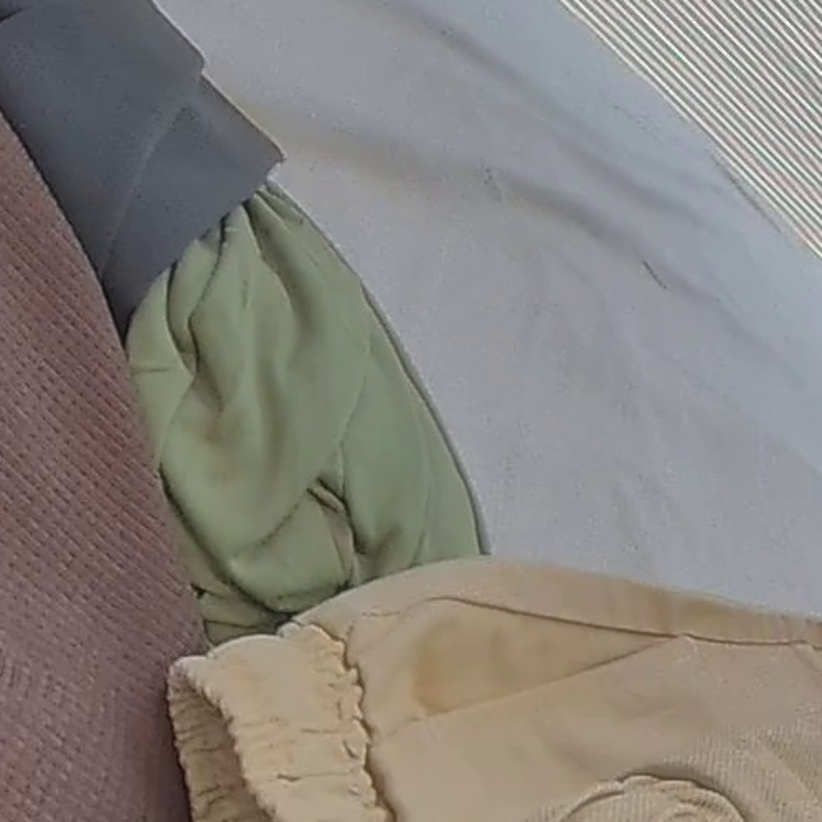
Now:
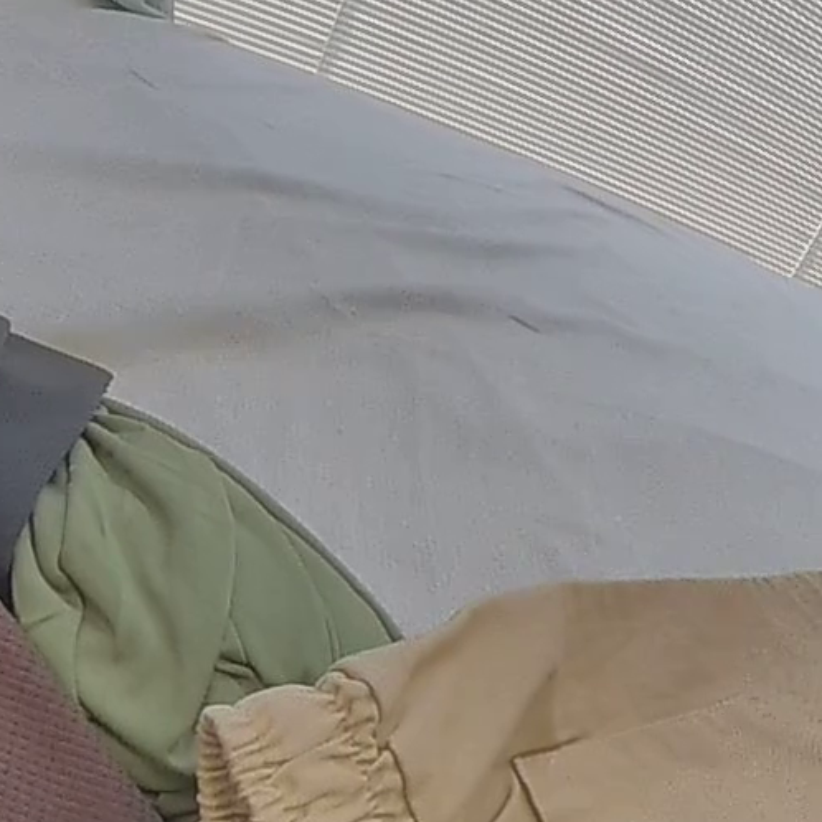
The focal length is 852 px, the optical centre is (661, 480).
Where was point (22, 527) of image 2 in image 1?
[164, 268]
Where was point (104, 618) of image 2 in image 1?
[216, 393]
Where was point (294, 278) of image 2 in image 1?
[460, 142]
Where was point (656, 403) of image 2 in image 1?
[743, 400]
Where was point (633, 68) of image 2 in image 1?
[809, 79]
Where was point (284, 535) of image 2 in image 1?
[405, 383]
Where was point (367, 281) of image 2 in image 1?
[523, 174]
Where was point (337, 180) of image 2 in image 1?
[518, 69]
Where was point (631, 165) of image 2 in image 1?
[770, 169]
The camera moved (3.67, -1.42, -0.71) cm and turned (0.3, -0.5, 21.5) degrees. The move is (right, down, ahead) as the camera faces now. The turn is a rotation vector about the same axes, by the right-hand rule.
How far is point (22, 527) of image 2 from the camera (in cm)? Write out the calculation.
Same point in image 1: (164, 268)
Lens distortion: too large to triangulate
Depth by eye ≈ 17.3 cm
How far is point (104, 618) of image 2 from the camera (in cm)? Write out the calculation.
Same point in image 1: (216, 393)
Lens distortion: too large to triangulate
Depth by eye ≈ 17.8 cm
